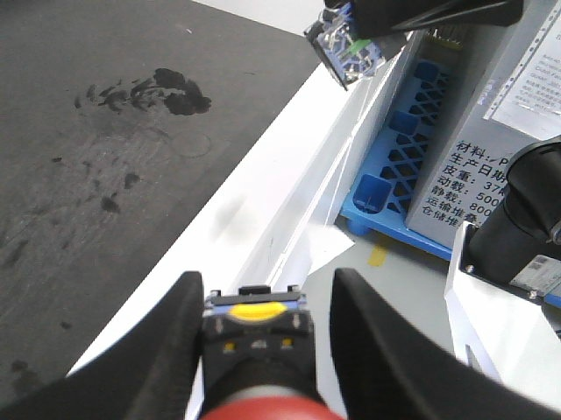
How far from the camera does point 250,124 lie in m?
0.50

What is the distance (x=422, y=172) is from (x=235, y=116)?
0.93 metres

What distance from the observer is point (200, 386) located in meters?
0.11

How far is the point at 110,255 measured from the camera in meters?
0.36

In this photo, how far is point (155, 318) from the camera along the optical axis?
0.294ft

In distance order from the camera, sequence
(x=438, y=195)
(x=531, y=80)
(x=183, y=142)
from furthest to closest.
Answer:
(x=438, y=195) → (x=531, y=80) → (x=183, y=142)

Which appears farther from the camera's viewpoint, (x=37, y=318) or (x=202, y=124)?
(x=202, y=124)

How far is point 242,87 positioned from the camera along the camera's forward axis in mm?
555

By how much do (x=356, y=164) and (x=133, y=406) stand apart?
1.13 m

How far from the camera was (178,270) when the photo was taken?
0.33 metres

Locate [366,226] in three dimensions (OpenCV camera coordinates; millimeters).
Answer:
(288, 108, 1263)

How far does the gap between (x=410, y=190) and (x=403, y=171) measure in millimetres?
80

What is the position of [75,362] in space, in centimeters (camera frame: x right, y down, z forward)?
(-12.9, 11.7, 29.4)

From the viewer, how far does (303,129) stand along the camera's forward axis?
47.5cm

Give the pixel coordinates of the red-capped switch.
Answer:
(263, 409)

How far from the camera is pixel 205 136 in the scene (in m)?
0.48

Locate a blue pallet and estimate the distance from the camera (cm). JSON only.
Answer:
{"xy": [394, 167], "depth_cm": 138.6}

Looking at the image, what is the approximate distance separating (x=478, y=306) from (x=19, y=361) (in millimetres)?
414

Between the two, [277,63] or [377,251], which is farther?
[377,251]
